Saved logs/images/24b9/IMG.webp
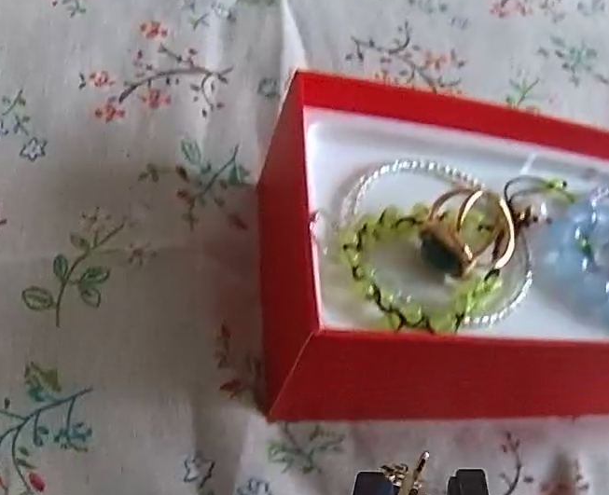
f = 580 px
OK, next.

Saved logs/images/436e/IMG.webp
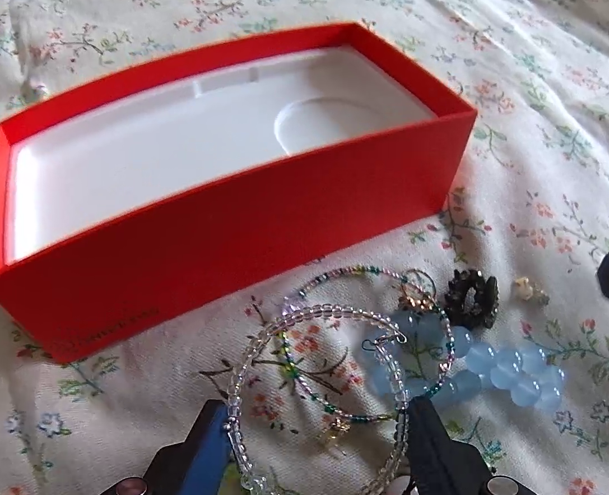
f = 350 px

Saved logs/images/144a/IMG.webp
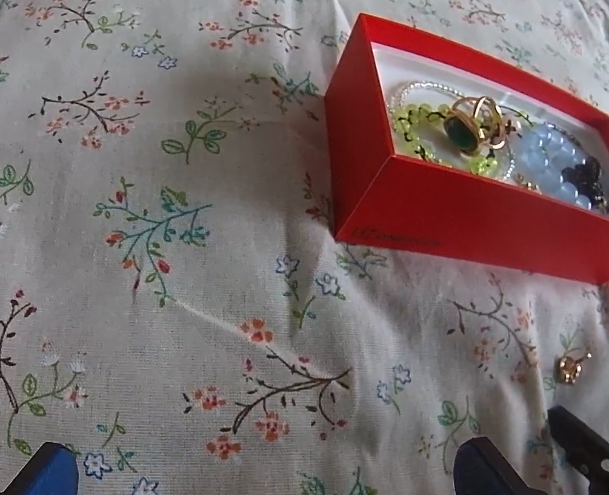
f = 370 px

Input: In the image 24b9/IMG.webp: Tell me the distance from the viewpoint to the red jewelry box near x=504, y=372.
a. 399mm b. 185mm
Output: b
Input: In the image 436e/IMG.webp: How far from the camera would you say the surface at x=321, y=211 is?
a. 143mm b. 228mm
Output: a
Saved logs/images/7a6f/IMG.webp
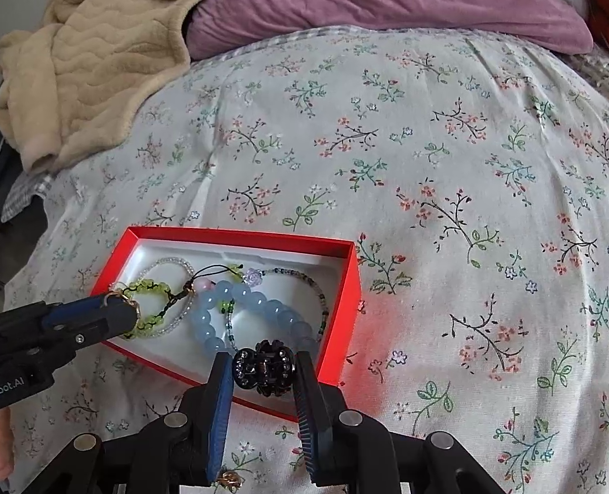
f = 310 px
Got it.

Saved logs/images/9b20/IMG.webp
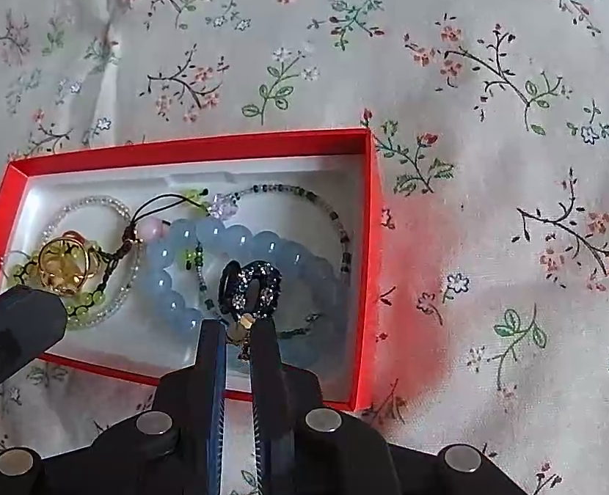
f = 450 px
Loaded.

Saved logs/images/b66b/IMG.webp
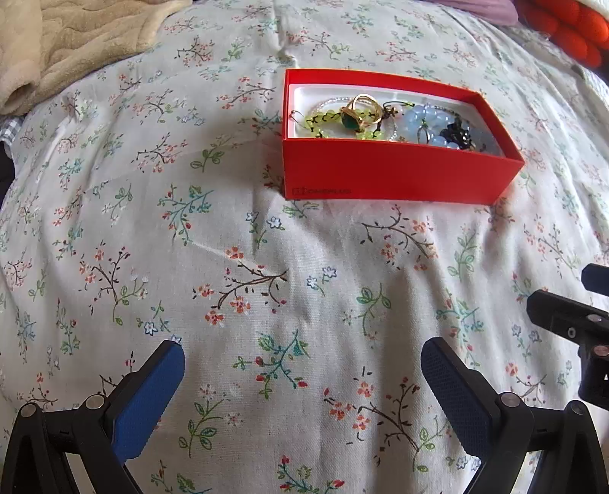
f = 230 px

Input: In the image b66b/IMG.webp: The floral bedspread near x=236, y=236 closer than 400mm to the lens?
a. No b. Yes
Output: b
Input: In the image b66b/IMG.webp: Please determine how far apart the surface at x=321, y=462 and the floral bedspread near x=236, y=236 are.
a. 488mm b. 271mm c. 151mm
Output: c
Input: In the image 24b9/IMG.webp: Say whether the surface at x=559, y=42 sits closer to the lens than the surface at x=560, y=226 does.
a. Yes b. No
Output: b
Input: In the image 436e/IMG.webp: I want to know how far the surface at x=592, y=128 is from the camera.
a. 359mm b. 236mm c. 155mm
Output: b
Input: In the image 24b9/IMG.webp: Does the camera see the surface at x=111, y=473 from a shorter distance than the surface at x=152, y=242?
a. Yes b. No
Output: a
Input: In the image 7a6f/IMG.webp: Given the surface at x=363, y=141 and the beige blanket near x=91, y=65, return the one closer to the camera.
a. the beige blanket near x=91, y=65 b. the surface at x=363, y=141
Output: b
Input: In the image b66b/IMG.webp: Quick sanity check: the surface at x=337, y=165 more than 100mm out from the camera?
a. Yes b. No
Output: a
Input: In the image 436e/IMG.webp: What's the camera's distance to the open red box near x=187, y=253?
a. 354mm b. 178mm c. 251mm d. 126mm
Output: d
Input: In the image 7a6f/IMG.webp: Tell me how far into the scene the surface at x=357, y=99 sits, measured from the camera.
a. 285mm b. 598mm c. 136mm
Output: a
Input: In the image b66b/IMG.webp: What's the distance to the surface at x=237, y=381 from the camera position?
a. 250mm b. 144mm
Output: b
